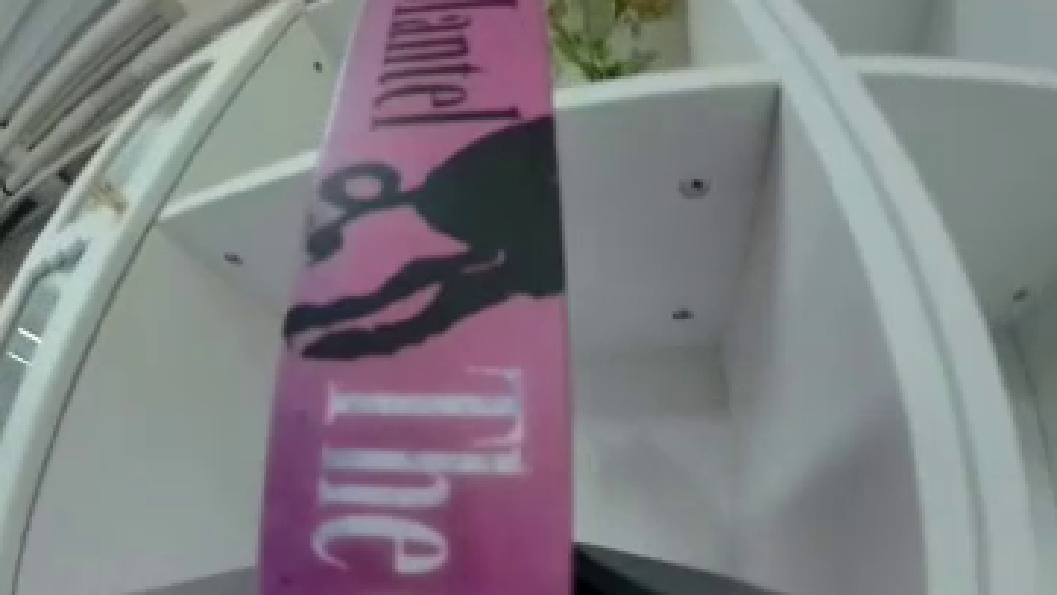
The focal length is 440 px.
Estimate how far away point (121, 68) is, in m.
1.223
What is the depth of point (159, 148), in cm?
31.9
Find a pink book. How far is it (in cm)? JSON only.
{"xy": [414, 534], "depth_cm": 5.5}
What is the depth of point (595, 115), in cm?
19.3
